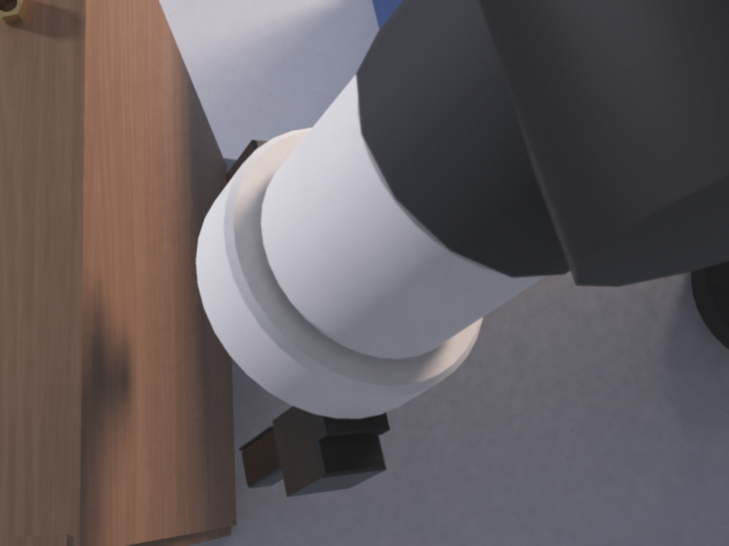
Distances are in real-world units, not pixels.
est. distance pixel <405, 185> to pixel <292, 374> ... 7.2 cm
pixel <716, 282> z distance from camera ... 59.4 cm
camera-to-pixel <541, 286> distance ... 63.0 cm
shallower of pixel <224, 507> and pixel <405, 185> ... pixel <405, 185>
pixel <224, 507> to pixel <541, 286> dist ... 25.8 cm
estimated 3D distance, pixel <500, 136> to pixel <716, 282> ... 47.8 cm
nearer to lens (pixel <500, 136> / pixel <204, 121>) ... pixel <500, 136>
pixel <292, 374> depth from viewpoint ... 23.4 cm
